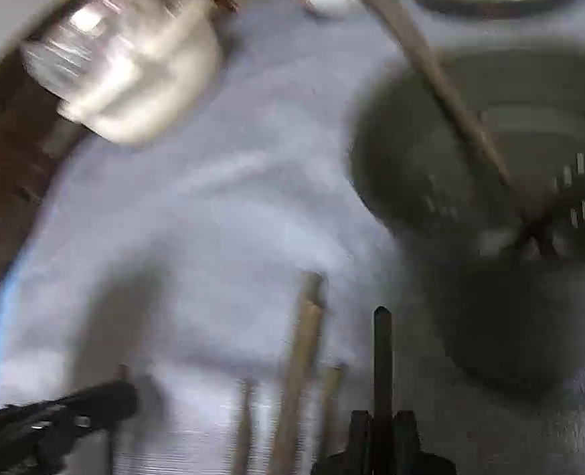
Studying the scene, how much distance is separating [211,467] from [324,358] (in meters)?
0.074

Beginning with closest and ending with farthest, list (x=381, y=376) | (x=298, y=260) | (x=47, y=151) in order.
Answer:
(x=381, y=376)
(x=298, y=260)
(x=47, y=151)

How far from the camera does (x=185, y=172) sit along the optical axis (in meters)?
0.314

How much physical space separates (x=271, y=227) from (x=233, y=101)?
17.0 centimetres

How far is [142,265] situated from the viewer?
27.4cm

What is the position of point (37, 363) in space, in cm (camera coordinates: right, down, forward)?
(-22.2, 9.1, 28.9)

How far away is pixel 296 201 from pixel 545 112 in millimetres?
155

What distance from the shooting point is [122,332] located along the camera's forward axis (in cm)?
24.6

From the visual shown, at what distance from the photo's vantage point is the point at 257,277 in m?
0.213

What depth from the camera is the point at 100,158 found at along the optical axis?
17.42 inches

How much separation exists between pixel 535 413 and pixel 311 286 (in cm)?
11.4

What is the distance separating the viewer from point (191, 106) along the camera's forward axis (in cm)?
38.2

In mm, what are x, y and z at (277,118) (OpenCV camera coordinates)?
(-13, -87, 295)

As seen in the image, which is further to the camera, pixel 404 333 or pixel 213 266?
pixel 213 266

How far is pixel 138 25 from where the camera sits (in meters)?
0.310

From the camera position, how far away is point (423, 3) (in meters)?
0.312

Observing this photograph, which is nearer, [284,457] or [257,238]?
[284,457]
